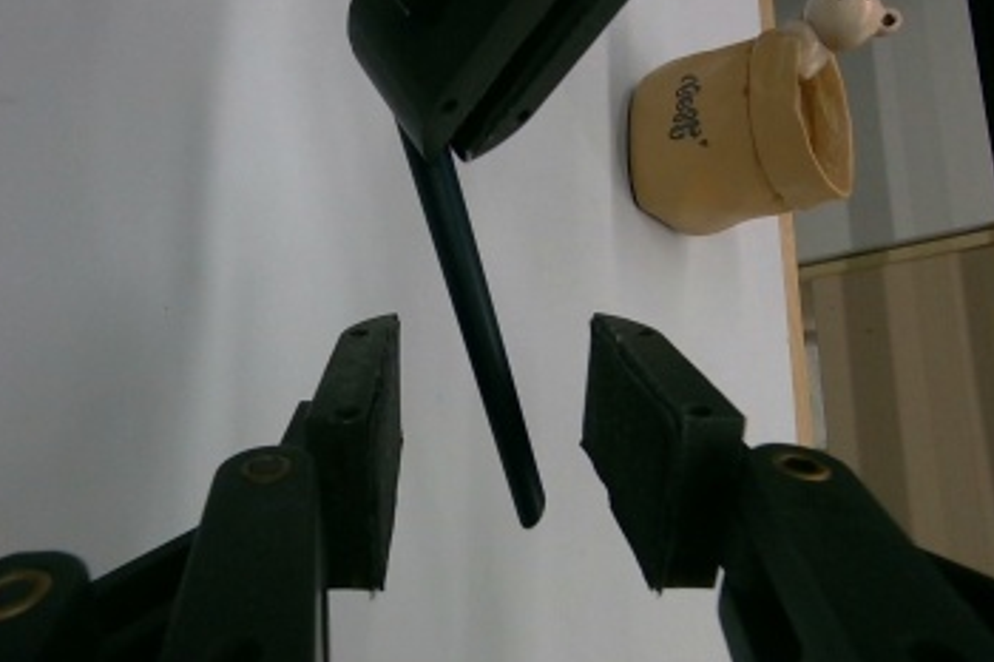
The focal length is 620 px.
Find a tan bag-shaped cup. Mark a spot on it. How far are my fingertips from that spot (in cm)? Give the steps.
Where the fingertips would meet: pixel (493, 365), depth ≈ 11.2 cm
Tan bag-shaped cup: pixel (739, 129), depth ≈ 25.3 cm
Ahead = object depth - fingertip depth = 25.3 - 11.2 = 14.1 cm
Right of the fingertips ≈ 11.3 cm
Down from the fingertips ≈ -8.9 cm
Total distance = √(ahead² + right² + down²) = √(14.1² + 11.3² + (-8.9)²) = 20.1 cm
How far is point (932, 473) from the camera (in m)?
1.183
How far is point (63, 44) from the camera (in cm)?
13.6
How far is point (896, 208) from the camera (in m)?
1.246
